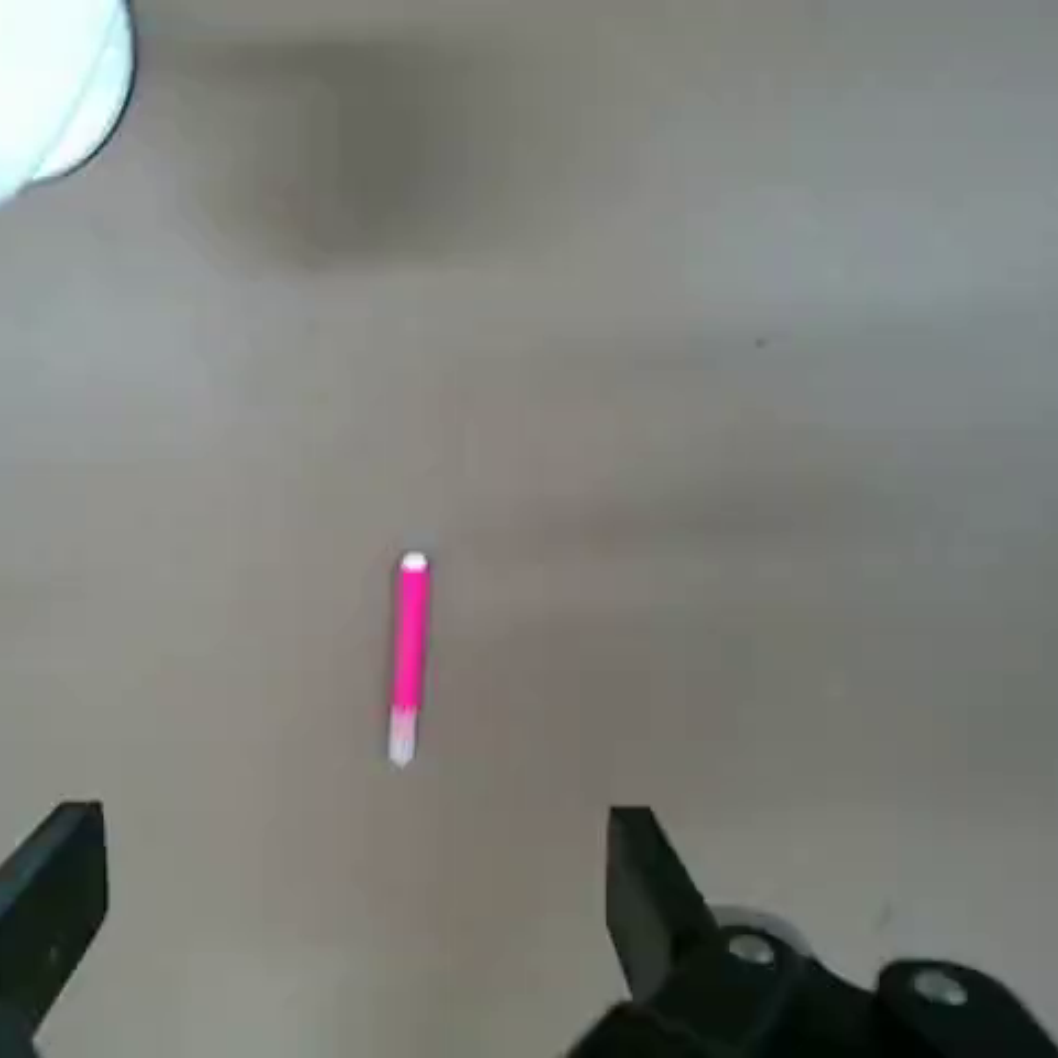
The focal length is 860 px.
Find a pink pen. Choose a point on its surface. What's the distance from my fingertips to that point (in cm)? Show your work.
Where the fingertips would meet: pixel (362, 818), depth ≈ 15.6 cm
Pink pen: pixel (408, 660), depth ≈ 52.0 cm
Forward = object depth - fingertip depth = 52.0 - 15.6 = 36.4 cm
Right of the fingertips ≈ 0.9 cm
Down from the fingertips ≈ 2.1 cm
Total distance = sqrt(forward^2 + right^2 + down^2) = sqrt(36.4^2 + 0.9^2 + 2.1^2) = 36.5 cm
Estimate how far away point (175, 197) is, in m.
0.467
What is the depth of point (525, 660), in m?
0.528
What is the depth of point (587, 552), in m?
0.513
